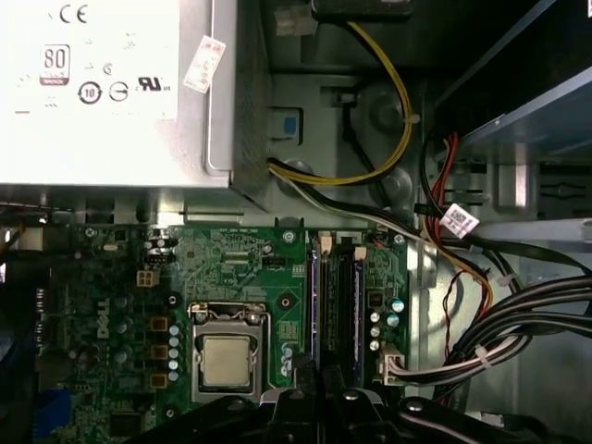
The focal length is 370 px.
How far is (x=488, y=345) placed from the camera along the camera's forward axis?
0.181m

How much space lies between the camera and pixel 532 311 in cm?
17.4

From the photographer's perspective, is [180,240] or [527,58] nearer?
[527,58]

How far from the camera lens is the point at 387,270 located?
242mm

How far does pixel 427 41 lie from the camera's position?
0.196 metres

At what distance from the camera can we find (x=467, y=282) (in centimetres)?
25.8

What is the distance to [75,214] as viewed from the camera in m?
0.247

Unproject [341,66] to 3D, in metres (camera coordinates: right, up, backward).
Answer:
(0.032, 0.107, -0.245)

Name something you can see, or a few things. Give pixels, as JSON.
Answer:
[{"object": "narrow blue strip", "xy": [314, 296]}]

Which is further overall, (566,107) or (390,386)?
(390,386)

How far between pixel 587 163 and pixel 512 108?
133 mm

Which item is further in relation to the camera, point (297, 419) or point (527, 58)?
point (527, 58)

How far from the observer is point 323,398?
0.122 meters

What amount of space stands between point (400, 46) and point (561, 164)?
138 millimetres

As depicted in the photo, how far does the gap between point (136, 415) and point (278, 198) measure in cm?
17.2

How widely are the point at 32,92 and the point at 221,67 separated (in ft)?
0.177

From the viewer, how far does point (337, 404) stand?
0.342 feet

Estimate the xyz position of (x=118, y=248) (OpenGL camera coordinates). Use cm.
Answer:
(-11.6, -1.5, -24.2)
